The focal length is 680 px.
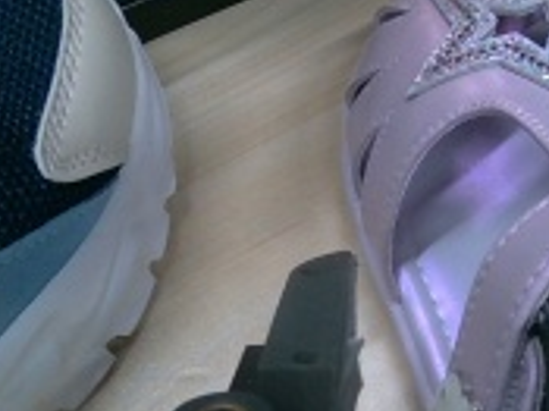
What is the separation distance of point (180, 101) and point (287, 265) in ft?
0.189

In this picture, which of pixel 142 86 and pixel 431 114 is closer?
pixel 431 114

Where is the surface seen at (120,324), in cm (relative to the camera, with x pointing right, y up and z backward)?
(-3.2, -2.6, -15.0)

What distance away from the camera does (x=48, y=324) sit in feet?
0.437

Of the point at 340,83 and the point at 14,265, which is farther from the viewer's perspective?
the point at 340,83

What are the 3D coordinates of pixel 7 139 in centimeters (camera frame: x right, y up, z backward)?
(-4.6, 1.1, -12.8)

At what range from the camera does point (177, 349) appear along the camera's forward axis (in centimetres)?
15.2

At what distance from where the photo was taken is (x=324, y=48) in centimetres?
19.9

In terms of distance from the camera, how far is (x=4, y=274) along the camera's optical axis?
0.121 m

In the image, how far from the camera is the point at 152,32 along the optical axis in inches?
7.93

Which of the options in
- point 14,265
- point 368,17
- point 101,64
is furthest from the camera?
point 368,17

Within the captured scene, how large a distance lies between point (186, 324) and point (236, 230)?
0.026 m

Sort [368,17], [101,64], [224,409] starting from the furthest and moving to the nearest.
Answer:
[368,17] → [101,64] → [224,409]

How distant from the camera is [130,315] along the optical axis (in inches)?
5.99

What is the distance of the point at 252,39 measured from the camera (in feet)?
0.663

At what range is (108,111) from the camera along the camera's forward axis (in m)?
0.144

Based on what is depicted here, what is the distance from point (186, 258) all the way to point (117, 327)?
2.4 centimetres

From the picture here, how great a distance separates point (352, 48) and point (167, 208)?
72mm

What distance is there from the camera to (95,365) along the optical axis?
0.480 ft

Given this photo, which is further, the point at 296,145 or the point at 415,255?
the point at 296,145

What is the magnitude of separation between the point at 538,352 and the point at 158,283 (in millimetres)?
100

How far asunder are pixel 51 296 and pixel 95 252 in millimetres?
13

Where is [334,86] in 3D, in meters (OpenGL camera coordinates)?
(0.017, 0.033, -0.191)
